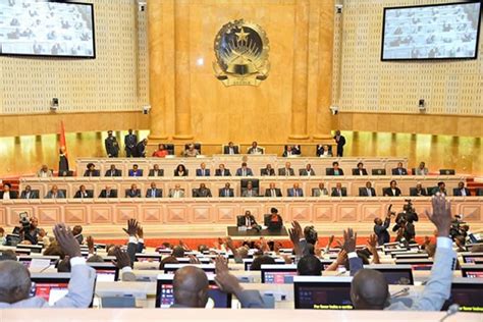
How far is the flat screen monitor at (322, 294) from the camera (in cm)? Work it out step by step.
Edges: (293, 292), (349, 292)
True size ≈ 34.3 cm
Size in pixels = 349 - 293 = 56 px
Focal length ≈ 530 px
Distance from the camera = focal length × true size / size in pixels = 530 × 34.3 / 56 = 324.6 cm
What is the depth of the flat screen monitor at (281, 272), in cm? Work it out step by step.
Edges: (260, 273), (296, 273)
True size ≈ 30.6 cm
Size in pixels = 296 - 260 = 36 px
Distance from the camera = focal length × true size / size in pixels = 530 × 30.6 / 36 = 450.5 cm
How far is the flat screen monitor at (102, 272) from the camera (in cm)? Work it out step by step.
Edges: (88, 263), (118, 279)
True size ≈ 28.8 cm
Size in pixels = √((118 - 88)² + (279 - 263)²) = 34 px
Distance from the camera = focal length × true size / size in pixels = 530 × 28.8 / 34 = 448.9 cm
